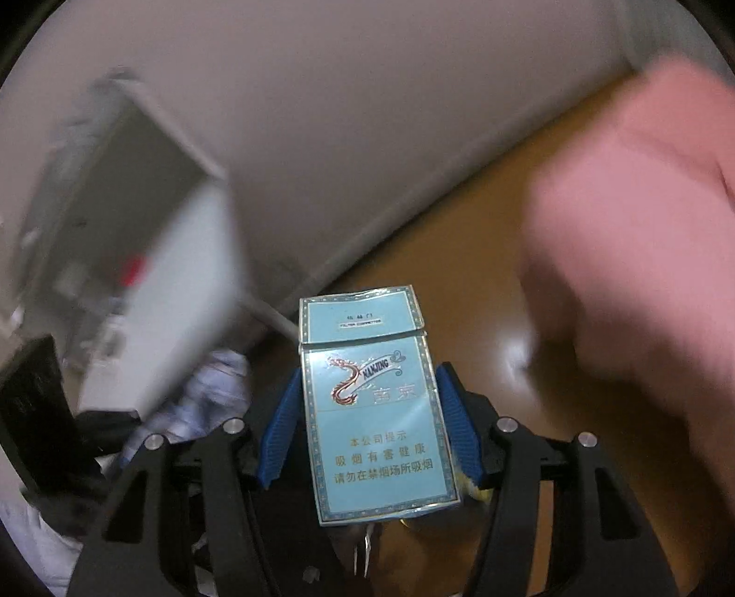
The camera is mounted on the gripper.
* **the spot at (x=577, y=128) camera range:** 34.4 inches.
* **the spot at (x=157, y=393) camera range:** 8.7 inches.
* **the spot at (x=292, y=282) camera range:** 38.8 inches.
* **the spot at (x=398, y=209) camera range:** 38.2 inches.
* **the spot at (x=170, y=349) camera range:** 9.7 inches.
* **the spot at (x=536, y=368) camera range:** 22.1 inches.
